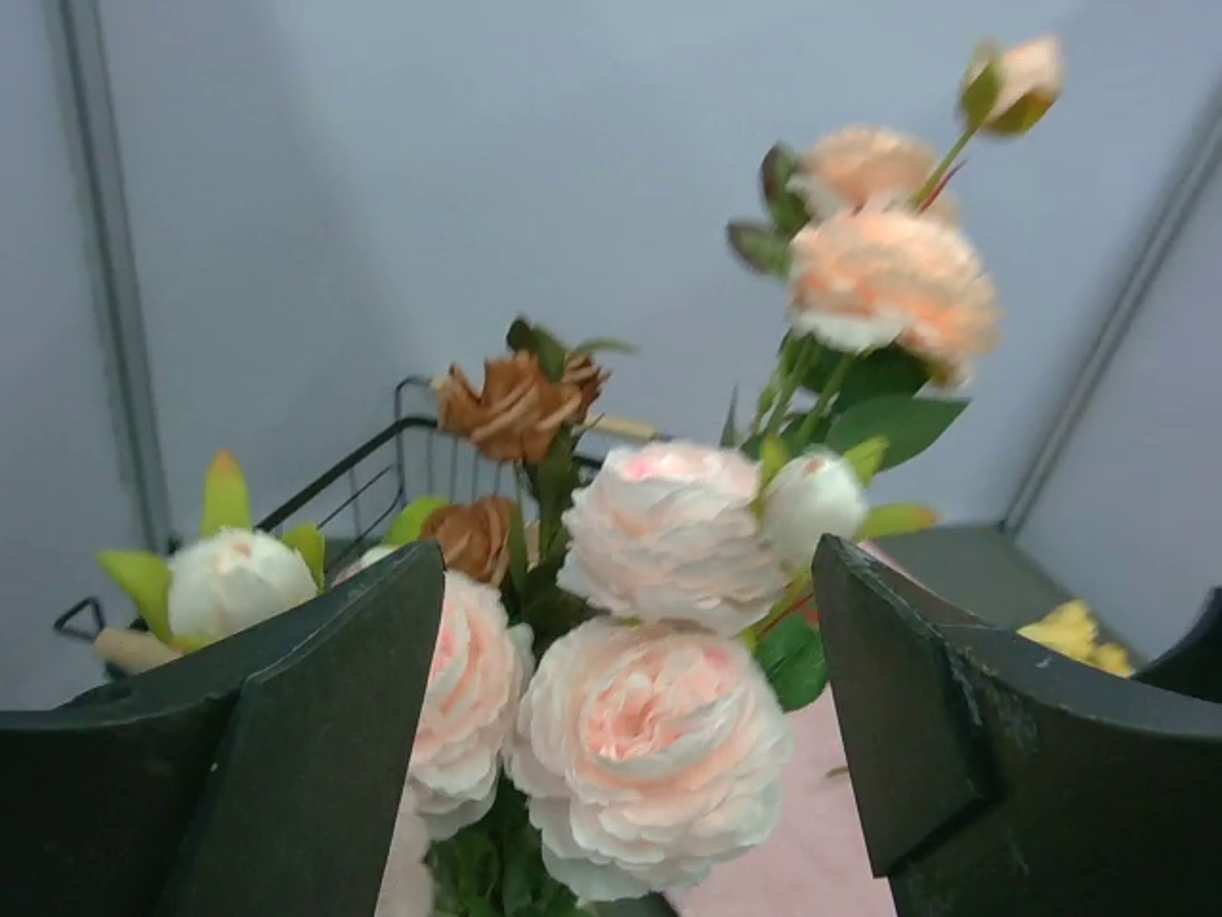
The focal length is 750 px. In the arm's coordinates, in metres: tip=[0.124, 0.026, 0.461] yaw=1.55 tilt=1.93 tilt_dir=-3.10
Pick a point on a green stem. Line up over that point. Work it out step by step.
Green stem: at (936, 180)
Spot straight below the gripper: (571, 814)
Offset right in the image ≈ 0.106 m
Offset up in the image ≈ 0.177 m
Image right, in the arm's axes = (cos(yaw), sin(yaw)) = (cos(1.55), sin(1.55)) = (0.021, 1.000)
Image up, in the arm's axes = (-sin(yaw), cos(yaw)) = (-1.000, 0.021)
Move = offset right · image right + offset up · image up = 0.106 · (0.021, 1.000) + 0.177 · (-1.000, 0.021) = (-0.175, 0.110) m
New position = tip + move = (0.124, 0.026) + (-0.175, 0.110) = (-0.051, 0.136) m
Distance to move = √((-0.175)² + 0.110²) = 0.207 m
Lined up to begin with (within 0.02 m)? 0.207 ≥ 0.02, so no
